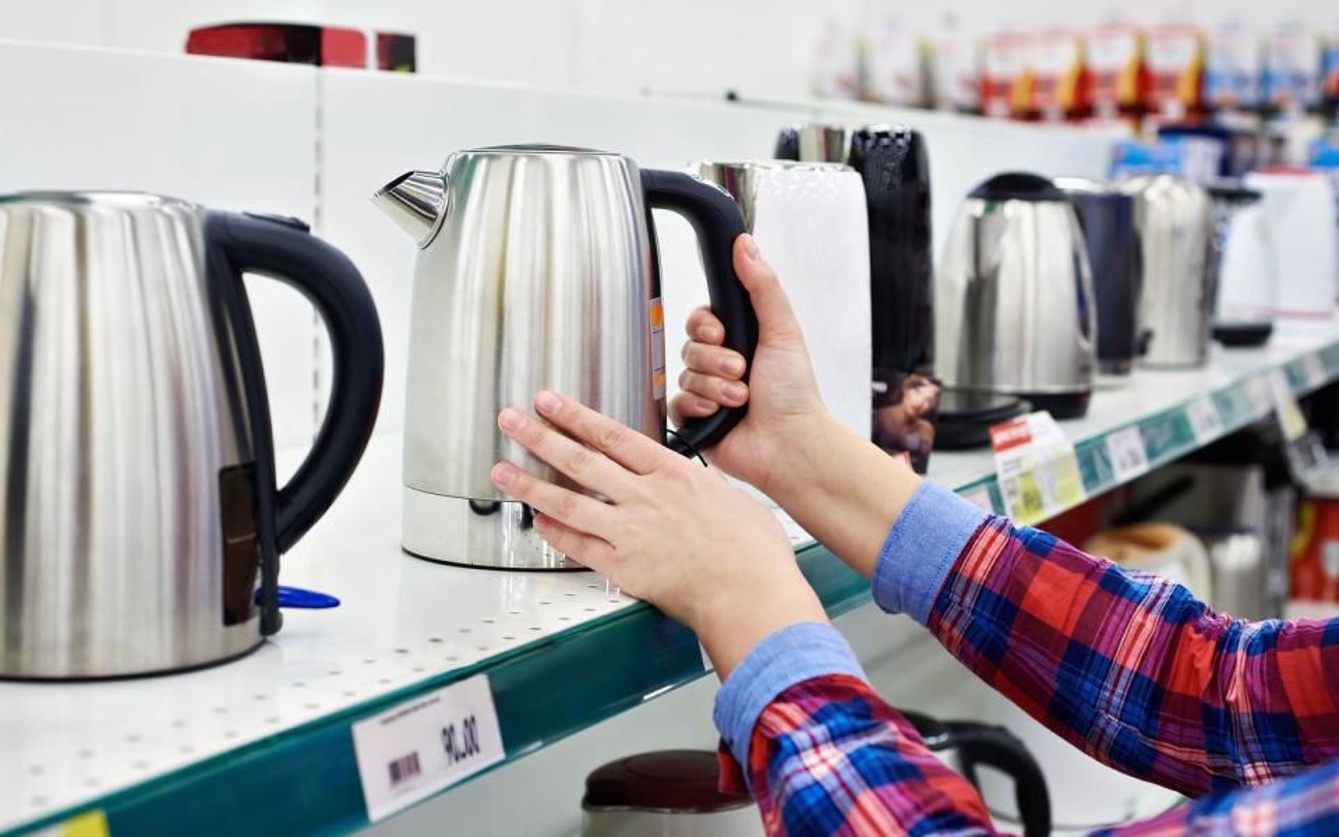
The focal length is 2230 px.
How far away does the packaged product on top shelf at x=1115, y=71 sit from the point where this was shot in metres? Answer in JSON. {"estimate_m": 4.61}
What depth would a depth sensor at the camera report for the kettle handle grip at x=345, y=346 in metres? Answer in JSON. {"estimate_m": 1.20}
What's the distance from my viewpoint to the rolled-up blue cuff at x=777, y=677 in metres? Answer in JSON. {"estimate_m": 1.21}
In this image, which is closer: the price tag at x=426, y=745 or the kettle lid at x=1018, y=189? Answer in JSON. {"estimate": "price tag"}
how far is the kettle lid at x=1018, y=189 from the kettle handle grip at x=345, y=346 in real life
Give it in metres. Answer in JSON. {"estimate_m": 1.09}
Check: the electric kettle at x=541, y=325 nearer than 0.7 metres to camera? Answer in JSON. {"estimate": false}
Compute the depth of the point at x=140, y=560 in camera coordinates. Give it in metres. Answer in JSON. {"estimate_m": 1.11}
